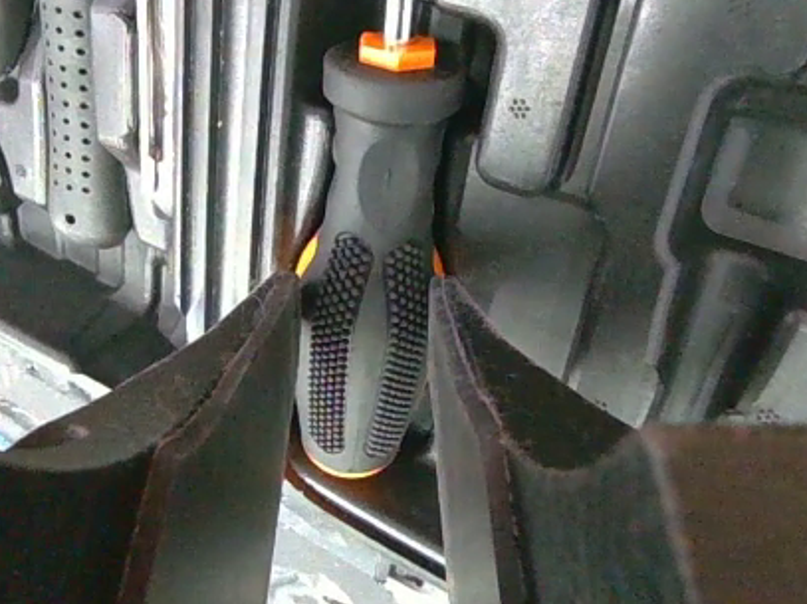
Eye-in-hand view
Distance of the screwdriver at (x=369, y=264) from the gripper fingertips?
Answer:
1.1 cm
